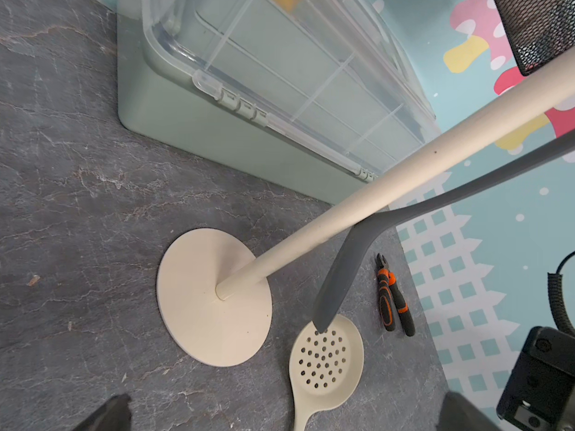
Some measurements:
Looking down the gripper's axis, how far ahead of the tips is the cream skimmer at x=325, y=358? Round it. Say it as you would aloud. Eight inches
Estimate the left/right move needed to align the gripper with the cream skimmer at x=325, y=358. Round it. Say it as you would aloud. Right: two inches
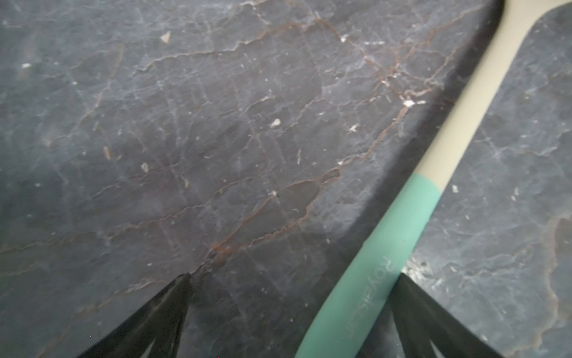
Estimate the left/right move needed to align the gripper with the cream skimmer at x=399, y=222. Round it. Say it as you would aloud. Right: two inches
